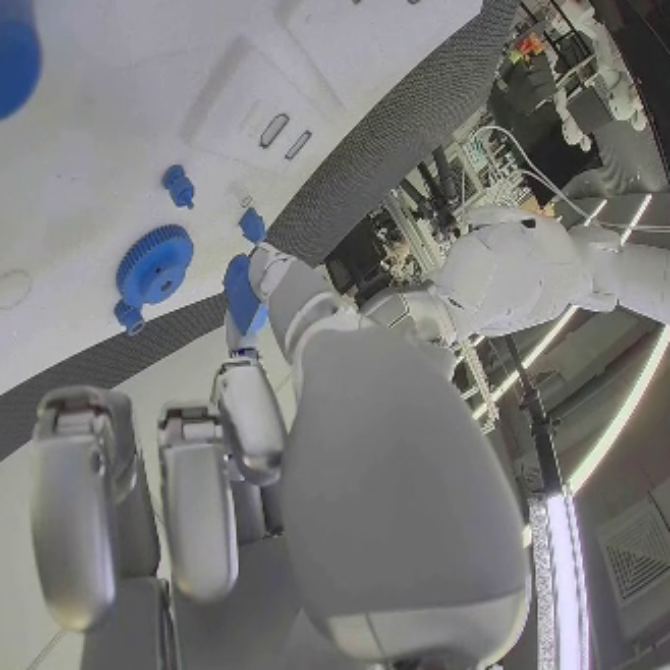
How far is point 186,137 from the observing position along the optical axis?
0.411 ft

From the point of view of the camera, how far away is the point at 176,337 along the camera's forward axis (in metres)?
0.375

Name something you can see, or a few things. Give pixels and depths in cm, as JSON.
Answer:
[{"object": "gear", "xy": [153, 261], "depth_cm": 16.8}]

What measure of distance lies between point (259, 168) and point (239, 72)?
88 millimetres

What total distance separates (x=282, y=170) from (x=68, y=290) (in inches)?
7.09

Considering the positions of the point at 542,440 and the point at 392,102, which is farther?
the point at 542,440

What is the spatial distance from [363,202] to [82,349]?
0.509m

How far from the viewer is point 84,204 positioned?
9.9 cm

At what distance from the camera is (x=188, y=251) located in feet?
0.635

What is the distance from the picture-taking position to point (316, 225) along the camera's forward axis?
0.462 m

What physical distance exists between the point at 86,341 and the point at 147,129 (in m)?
0.169

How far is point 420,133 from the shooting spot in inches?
16.23

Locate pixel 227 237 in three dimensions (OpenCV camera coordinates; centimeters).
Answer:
(-10.7, -8.0, 25.9)

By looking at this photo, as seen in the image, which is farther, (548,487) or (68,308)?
(548,487)

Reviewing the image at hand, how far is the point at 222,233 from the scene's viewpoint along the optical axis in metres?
0.246

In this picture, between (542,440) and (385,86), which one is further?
(542,440)

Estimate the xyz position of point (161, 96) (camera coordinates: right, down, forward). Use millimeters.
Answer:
(-76, -91, 95)

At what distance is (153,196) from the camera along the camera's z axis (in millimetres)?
140
